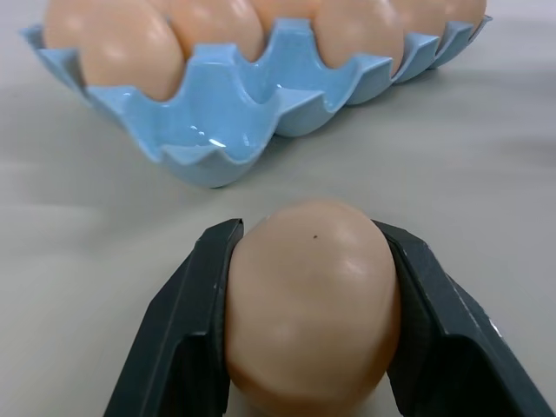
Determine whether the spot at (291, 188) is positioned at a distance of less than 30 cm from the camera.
yes
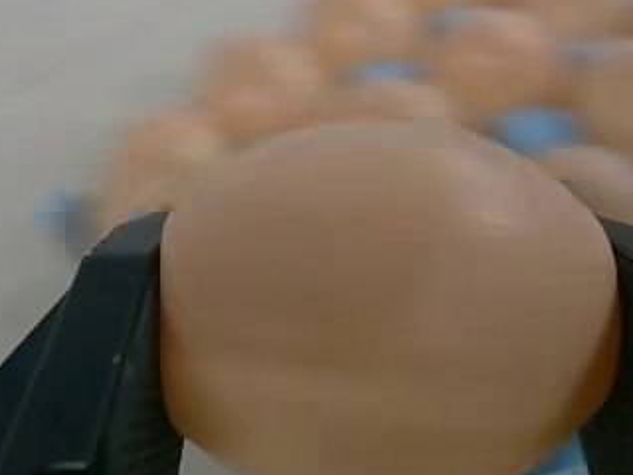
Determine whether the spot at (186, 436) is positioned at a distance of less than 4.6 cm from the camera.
no
